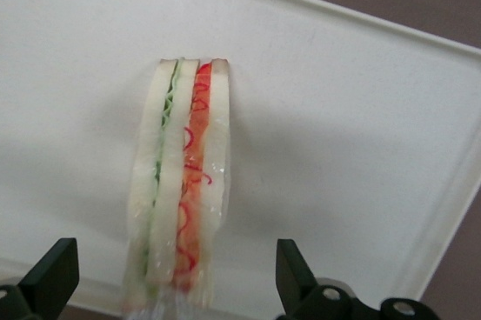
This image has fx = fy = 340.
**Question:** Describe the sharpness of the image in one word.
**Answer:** Soft

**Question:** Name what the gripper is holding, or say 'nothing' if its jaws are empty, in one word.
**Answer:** Nothing

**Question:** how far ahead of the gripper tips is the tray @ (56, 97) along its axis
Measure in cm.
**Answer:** around 8.4 cm

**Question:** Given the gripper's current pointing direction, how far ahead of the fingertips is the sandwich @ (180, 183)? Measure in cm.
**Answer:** around 1.3 cm

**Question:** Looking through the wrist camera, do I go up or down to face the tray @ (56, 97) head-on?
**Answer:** up

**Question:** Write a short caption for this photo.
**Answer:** Wrapped sandwich on a white tray

